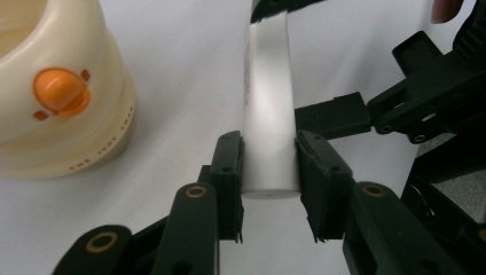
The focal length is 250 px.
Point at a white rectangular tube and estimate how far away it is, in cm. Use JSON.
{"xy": [271, 171], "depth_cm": 8.0}
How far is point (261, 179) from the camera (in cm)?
7.9
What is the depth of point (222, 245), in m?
0.171
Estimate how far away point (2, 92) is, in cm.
8.4
